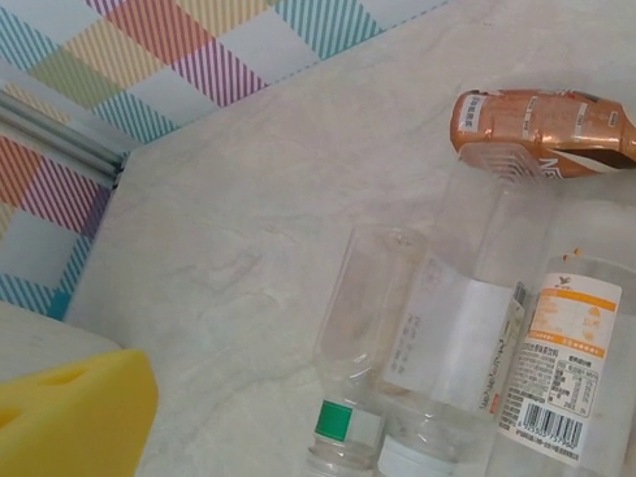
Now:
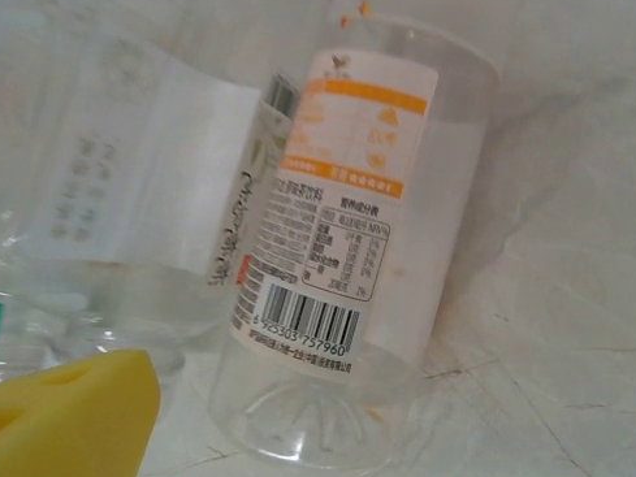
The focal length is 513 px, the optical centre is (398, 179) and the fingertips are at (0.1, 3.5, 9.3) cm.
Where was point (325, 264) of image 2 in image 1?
[561, 393]
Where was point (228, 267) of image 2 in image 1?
[488, 398]
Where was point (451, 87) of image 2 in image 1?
[630, 295]
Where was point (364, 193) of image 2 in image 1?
[582, 353]
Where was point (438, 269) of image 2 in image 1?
[628, 405]
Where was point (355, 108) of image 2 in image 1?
[575, 306]
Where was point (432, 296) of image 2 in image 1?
[624, 428]
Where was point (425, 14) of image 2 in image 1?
[613, 256]
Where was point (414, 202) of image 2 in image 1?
[611, 361]
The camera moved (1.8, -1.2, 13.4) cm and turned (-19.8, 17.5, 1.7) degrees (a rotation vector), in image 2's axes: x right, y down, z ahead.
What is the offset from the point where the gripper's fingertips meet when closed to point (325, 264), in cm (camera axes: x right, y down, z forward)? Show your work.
Match in image 1: (561, 393)
Lens distortion: small
With the camera's turn undone = (561, 393) rotated by (19.8, -17.5, -1.7) degrees = (395, 196)
Disparity in x = 395 − 325 = 70 px
Pixels from centre = 395 − 398 = -3 px
Depth = (focal length × move right − pixels from centre × move ahead) / disparity = (513 × 1.8 − (-3) × 13.4) / 70 = (923.4 − (-40.2)) / 70 = 963.6 / 70 = 13.8 cm
Right of the camera = (x − centre x) × depth / focal length = (325 − 398) × 13.8 / 513 = -2.0 cm
Down from the camera = (y − centre y) × depth / focal length = (264 − 179) × 13.8 / 513 = 2.3 cm
Offset = (right, down, depth) − fingertips = (-2.0, 2.3, 13.8) − (0.1, 3.5, 9.3) = (-2.1, -1.2, 4.5) cm
Between the fingers? no
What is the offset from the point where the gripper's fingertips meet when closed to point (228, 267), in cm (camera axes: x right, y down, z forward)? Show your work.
Match in image 1: (488, 398)
Lens distortion: small
With the camera's turn undone = (488, 398) rotated by (19.8, -17.5, -1.7) degrees = (331, 207)
Disparity in x = 331 − 228 = 103 px
Pixels from centre = 331 − 398 = -67 px
Depth = (focal length × move right − pixels from centre × move ahead) / disparity = (513 × 1.8 − (-67) × 13.4) / 103 = (923.4 − (-897.8)) / 103 = 1821.2 / 103 = 17.7 cm
Right of the camera = (x − centre x) × depth / focal length = (228 − 398) × 17.7 / 513 = -5.9 cm
Down from the camera = (y − centre y) × depth / focal length = (267 − 179) × 17.7 / 513 = 3.0 cm
Offset = (right, down, depth) − fingertips = (-5.9, 3.0, 17.7) − (0.1, 3.5, 9.3) = (-6.0, -0.5, 8.4) cm
Between the fingers? no
